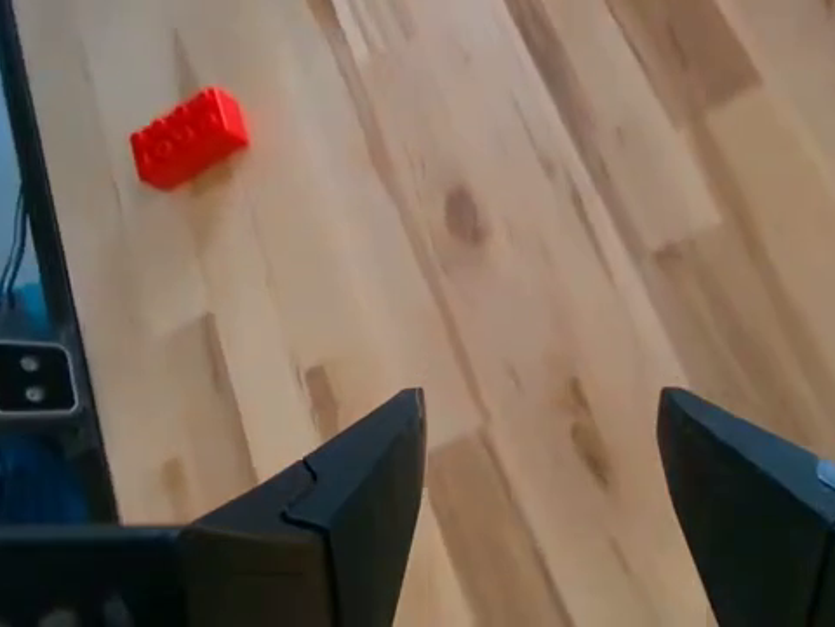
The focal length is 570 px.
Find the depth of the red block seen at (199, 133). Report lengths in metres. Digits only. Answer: 0.313
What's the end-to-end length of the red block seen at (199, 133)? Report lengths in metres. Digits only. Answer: 0.068
